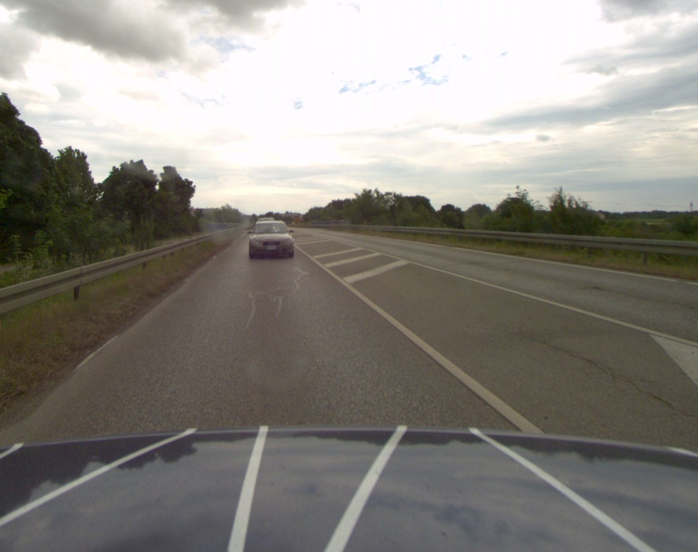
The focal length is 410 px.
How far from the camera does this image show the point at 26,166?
11414 millimetres

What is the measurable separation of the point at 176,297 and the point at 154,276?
1.72 metres

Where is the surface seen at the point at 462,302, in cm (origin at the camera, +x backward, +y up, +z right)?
(-813, -43, 194)

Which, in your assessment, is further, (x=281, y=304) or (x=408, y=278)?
(x=408, y=278)

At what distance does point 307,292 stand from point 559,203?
15.5m

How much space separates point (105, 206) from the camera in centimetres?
3053

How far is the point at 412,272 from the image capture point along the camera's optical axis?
1221cm

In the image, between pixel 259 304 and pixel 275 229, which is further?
pixel 275 229

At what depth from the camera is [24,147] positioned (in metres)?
11.3

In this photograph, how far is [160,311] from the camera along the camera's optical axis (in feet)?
23.4

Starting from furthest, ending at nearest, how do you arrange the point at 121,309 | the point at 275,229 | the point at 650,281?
1. the point at 275,229
2. the point at 650,281
3. the point at 121,309

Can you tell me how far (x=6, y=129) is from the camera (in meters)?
11.5

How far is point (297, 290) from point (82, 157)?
1120 inches

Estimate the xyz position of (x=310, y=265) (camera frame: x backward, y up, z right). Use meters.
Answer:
(-13.89, 0.34, -1.39)

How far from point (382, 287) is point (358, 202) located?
1646 inches

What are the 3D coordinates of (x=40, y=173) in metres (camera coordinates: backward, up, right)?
(-11.84, 3.36, -10.49)

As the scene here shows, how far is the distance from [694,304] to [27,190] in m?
16.8

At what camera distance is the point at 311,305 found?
25.8ft

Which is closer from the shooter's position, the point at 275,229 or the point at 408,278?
the point at 408,278

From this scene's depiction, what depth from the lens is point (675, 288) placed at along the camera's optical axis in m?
9.77

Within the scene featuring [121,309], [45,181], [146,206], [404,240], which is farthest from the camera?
[146,206]

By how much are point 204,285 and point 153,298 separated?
2.15 meters

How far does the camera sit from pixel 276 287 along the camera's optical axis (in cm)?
961
